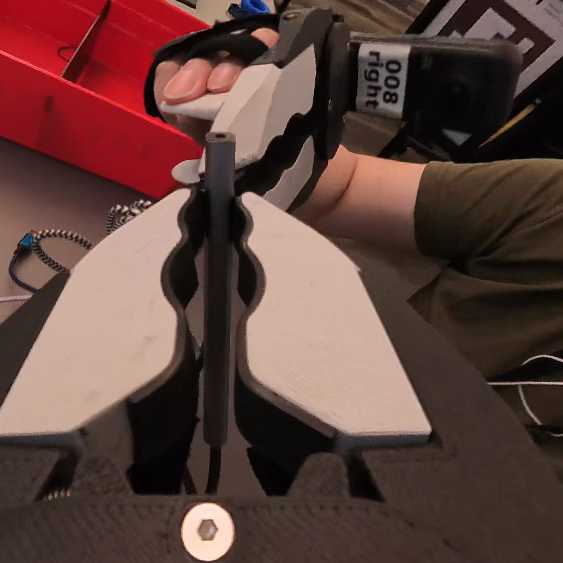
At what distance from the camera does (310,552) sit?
0.175ft

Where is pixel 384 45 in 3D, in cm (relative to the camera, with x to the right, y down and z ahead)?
(5.4, -12.9, 23.3)

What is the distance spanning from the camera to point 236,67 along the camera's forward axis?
17.6cm

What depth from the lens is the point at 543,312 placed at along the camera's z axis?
426 mm

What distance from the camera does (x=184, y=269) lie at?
98 mm

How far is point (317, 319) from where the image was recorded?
8.6 centimetres

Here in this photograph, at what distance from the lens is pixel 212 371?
148mm

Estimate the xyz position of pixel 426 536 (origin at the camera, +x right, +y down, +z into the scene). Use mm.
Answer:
(15, 28, 57)

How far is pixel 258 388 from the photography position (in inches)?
2.88

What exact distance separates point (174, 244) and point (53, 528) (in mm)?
61

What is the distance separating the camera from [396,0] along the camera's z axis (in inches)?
155.37

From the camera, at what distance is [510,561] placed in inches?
2.35

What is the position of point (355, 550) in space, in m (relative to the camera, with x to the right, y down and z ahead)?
(0.007, 0.029, 0.054)
